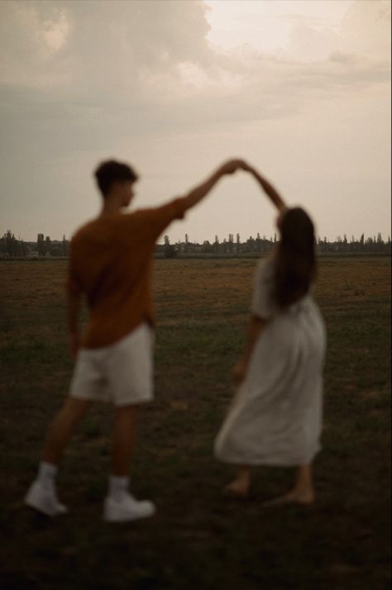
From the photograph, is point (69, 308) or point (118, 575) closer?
point (118, 575)

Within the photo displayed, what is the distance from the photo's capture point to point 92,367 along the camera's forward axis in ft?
13.0

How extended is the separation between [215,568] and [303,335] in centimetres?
141

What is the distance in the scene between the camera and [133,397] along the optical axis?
391cm

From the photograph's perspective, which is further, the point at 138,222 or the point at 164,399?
the point at 164,399

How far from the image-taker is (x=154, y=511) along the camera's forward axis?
424cm

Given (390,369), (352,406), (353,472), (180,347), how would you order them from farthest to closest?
1. (180,347)
2. (390,369)
3. (352,406)
4. (353,472)

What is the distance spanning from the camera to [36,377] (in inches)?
371

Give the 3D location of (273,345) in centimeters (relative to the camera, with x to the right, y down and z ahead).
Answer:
(46, 30, 422)

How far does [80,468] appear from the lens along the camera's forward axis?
5.25 metres

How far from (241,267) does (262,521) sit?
54909mm

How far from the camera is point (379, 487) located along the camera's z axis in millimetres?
4805

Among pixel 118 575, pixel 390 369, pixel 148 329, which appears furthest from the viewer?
pixel 390 369

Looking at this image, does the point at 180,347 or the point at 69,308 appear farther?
the point at 180,347

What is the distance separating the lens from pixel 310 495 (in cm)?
439

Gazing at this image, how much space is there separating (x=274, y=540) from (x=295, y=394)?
2.82 ft

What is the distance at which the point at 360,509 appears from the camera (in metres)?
4.39

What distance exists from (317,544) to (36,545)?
150 cm

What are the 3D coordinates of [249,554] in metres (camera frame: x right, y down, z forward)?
(0.27, 1.32, 3.63)

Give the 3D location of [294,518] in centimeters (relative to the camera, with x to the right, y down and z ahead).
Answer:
(57, 129, 414)

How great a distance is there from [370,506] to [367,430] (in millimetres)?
1992

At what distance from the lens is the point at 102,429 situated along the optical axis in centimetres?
651

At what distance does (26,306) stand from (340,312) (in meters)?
9.89
